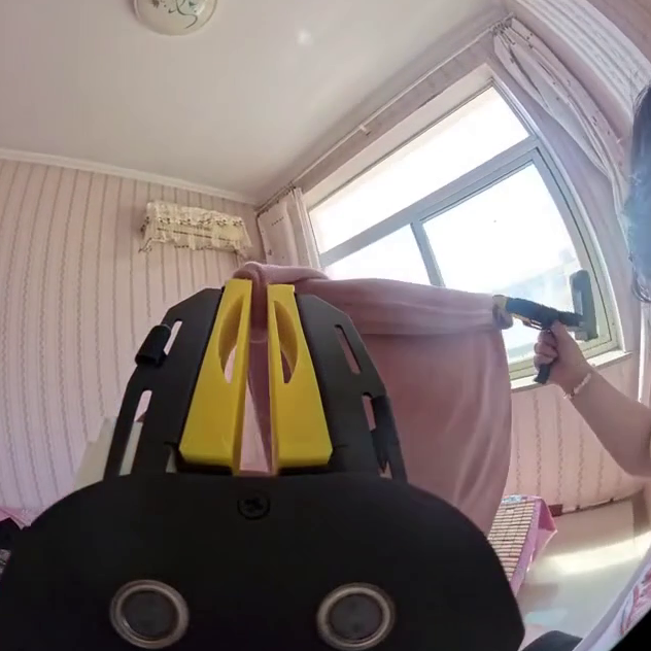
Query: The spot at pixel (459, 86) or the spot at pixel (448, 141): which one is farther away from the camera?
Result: The spot at pixel (448, 141) lies farther out.
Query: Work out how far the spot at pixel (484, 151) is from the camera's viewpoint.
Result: 2.0m.
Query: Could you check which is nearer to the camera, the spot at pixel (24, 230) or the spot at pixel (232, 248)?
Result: the spot at pixel (24, 230)
